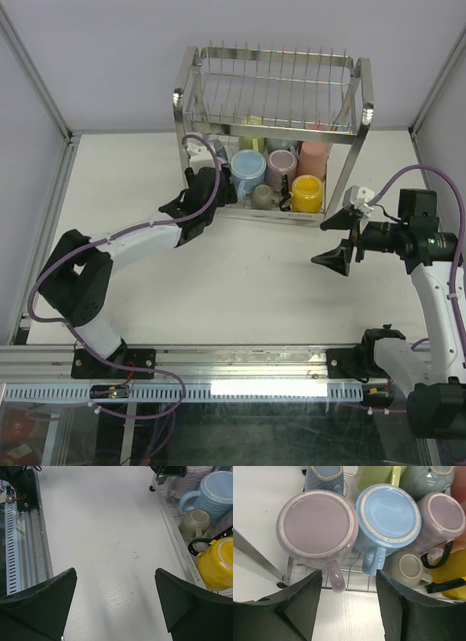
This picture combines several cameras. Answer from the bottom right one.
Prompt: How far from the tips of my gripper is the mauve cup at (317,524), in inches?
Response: approx 2.7 in

